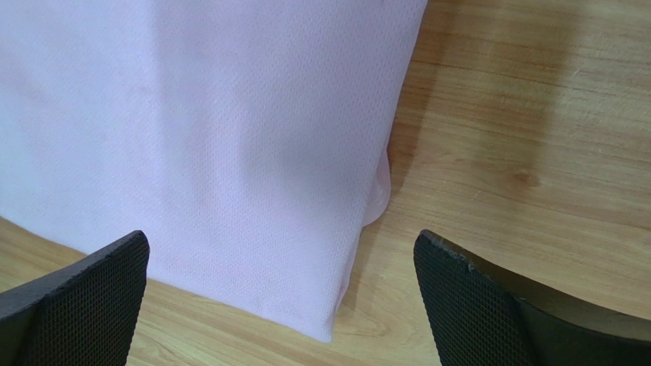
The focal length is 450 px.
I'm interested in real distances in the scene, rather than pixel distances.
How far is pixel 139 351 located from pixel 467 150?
258 millimetres

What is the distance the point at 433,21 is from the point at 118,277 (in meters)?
0.135

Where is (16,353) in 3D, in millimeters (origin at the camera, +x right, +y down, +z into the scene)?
(-54, 30, 72)

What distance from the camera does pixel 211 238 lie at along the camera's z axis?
19.3cm

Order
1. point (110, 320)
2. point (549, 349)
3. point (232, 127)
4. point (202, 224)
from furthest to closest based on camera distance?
point (202, 224) > point (232, 127) > point (110, 320) > point (549, 349)

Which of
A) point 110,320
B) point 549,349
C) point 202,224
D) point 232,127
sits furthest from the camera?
point 202,224

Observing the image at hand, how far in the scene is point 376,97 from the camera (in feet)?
0.478

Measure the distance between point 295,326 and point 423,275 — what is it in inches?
3.47

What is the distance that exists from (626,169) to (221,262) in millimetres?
162

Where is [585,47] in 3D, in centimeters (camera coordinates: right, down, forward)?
(8.5, -4.5, 15.4)

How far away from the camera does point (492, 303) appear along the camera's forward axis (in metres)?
0.097

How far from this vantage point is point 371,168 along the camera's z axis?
15.8 centimetres

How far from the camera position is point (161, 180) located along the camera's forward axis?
18.8 centimetres

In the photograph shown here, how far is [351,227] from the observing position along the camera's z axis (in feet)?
0.560

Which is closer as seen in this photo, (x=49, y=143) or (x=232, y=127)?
(x=232, y=127)

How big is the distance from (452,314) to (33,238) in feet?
0.940

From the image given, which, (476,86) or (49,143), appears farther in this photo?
(49,143)

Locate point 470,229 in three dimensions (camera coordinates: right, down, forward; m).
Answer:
(0.060, 0.020, 0.191)

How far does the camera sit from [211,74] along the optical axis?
16.2cm

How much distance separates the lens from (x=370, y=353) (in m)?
0.236

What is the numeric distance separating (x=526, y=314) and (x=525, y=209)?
0.107 meters

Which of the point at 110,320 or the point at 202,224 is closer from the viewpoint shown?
the point at 110,320

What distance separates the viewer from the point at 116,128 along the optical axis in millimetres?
186
